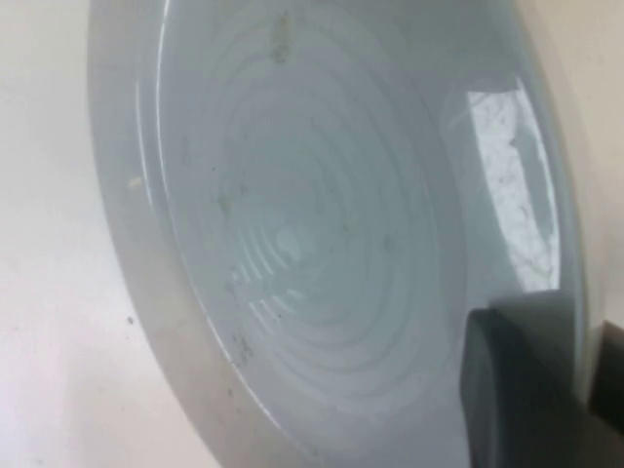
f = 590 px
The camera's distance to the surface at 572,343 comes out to 10.9 centimetres.
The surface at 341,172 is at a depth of 14.7 centimetres.
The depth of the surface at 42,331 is 31.2 centimetres.
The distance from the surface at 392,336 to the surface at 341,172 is 4.4 centimetres.
